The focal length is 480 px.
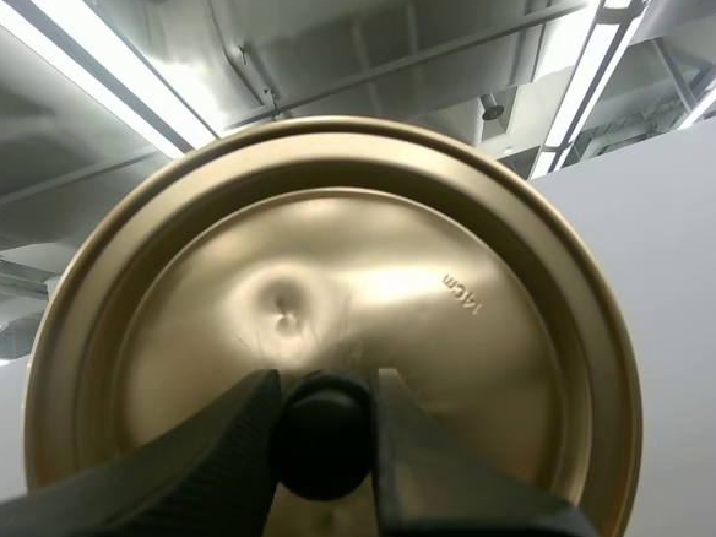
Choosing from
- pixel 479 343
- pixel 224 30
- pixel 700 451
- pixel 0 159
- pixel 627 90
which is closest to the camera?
pixel 479 343

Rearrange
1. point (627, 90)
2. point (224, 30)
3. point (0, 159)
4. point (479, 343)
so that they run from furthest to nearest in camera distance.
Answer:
1. point (627, 90)
2. point (0, 159)
3. point (224, 30)
4. point (479, 343)

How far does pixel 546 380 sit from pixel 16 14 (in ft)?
5.975

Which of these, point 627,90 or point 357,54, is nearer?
point 357,54

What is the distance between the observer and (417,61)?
220.5cm

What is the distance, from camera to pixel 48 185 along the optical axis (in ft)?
8.324

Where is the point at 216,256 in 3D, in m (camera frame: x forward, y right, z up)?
(0.154, -0.045, 0.004)

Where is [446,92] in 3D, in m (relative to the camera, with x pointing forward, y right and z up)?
(2.462, 0.463, 0.916)

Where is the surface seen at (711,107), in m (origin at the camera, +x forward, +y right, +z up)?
(3.772, 2.911, 1.330)

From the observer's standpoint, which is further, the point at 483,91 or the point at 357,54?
the point at 483,91

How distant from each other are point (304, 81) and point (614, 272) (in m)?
2.066

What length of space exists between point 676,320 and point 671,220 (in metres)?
0.088

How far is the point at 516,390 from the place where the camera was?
14.5cm

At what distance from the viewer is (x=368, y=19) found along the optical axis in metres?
1.935

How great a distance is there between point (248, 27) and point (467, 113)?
57.69 inches

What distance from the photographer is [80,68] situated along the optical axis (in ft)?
5.372

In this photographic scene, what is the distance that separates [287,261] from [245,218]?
0.066ft

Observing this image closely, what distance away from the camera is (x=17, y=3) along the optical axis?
139.1 centimetres

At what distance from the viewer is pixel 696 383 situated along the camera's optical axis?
1.232ft

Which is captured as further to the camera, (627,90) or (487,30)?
(627,90)

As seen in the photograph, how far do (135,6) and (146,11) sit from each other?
0.060 meters

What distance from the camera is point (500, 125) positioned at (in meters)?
3.262

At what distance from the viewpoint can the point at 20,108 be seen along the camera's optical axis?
2017mm
